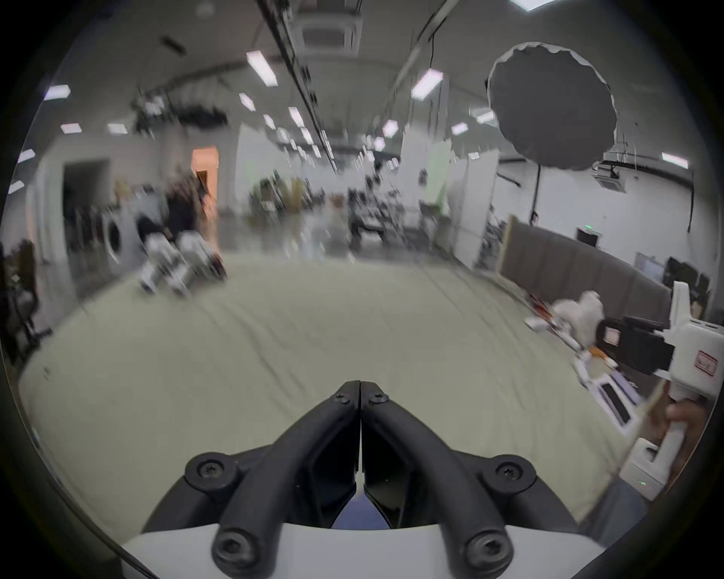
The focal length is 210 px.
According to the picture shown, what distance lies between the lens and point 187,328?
399 mm

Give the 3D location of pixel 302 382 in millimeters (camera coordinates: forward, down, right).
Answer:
(340, 160, -104)

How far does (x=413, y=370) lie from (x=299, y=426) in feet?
1.214

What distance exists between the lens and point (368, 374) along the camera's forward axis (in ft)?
1.244

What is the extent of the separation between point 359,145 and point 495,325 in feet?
23.795

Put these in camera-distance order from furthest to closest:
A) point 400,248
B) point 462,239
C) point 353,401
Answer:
point 400,248, point 462,239, point 353,401

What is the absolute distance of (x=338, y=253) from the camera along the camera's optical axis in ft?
10.182

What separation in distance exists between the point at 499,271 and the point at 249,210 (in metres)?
6.598

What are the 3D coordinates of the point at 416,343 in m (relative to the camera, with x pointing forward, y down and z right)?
(0.486, 0.126, 0.128)

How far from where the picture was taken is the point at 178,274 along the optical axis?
52.8 centimetres

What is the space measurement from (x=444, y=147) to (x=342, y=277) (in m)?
3.935

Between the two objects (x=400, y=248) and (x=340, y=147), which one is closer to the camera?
(x=400, y=248)

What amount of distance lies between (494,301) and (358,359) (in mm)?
646

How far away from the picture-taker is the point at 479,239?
8.526 ft

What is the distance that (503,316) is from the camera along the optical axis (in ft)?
2.144

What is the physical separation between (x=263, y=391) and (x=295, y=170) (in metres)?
6.999

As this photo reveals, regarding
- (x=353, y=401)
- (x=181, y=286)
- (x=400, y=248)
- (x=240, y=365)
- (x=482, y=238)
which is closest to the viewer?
(x=353, y=401)

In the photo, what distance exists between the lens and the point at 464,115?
474.7 centimetres

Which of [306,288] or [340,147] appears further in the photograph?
[340,147]

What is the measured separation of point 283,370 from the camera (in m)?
0.356

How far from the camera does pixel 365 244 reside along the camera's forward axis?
3.461m

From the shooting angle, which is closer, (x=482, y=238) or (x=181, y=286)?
(x=181, y=286)

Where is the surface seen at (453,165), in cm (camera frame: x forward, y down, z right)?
(338.3, -236.4, 173.2)
